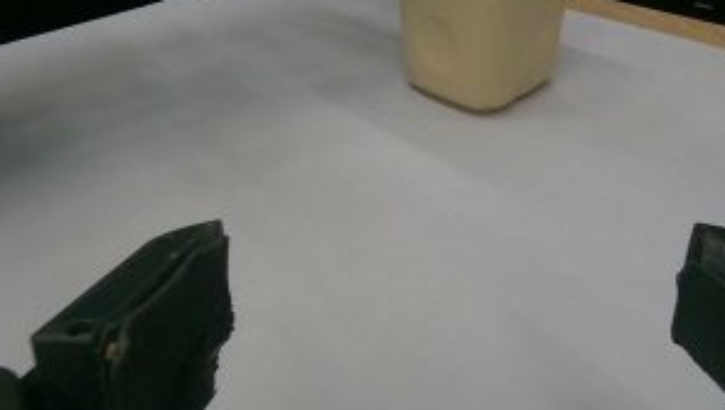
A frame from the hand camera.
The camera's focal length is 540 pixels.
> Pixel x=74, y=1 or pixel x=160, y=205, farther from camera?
pixel x=74, y=1
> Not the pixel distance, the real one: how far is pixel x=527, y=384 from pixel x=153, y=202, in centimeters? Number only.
21.2
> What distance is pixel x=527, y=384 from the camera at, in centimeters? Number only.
18.7
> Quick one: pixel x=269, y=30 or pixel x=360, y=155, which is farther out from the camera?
pixel x=269, y=30
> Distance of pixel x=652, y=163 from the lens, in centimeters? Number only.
27.8
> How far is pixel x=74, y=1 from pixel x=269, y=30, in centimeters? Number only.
25.8
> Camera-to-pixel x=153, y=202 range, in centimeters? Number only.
29.3
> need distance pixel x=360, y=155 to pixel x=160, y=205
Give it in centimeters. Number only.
11.1
